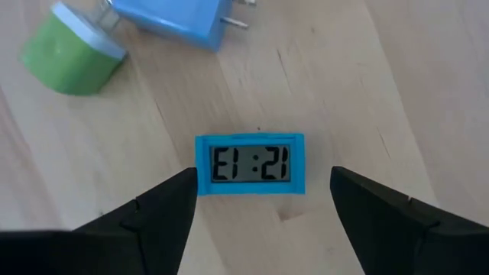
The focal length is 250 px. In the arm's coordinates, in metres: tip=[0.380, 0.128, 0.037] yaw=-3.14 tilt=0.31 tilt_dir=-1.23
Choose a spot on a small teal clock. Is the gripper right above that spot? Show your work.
Small teal clock: pixel (251, 163)
Where the gripper would land: (267, 164)
Gap right in the picture ~ -0.009 m
Gap up in the picture ~ 0.000 m
Picture right, in the arm's axes = (cos(yaw), sin(yaw)) = (cos(-3.14), sin(-3.14)) = (-1.000, -0.002)
Picture up, in the arm's axes = (-sin(yaw), cos(yaw)) = (0.002, -1.000)
Move = gap right * picture right + gap up * picture up = -0.009 * (-1.000, -0.002) + 0.000 * (0.002, -1.000) = (0.009, 0.000) m
New position = tip + move = (0.380, 0.128) + (0.009, 0.000) = (0.389, 0.128) m
Length of the move = sqrt(0.009**2 + 0.000**2) = 0.009 m
Lined up (within 0.02 m)? 0.009 < 0.02, so yes
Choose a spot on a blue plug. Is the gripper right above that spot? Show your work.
Blue plug: pixel (184, 16)
Where the gripper would land: (267, 164)
Gap right in the picture ~ -0.043 m
Gap up in the picture ~ 0.078 m
Picture right, in the arm's axes = (cos(yaw), sin(yaw)) = (cos(-3.14), sin(-3.14)) = (-1.000, -0.002)
Picture up, in the arm's axes = (-sin(yaw), cos(yaw)) = (0.002, -1.000)
Move = gap right * picture right + gap up * picture up = -0.043 * (-1.000, -0.002) + 0.078 * (0.002, -1.000) = (0.043, -0.078) m
New position = tip + move = (0.380, 0.128) + (0.043, -0.078) = (0.423, 0.050) m
Length of the move = sqrt(0.043**2 + (-0.078)**2) = 0.089 m
Lined up (within 0.02 m)? 0.089 >= 0.02, so no
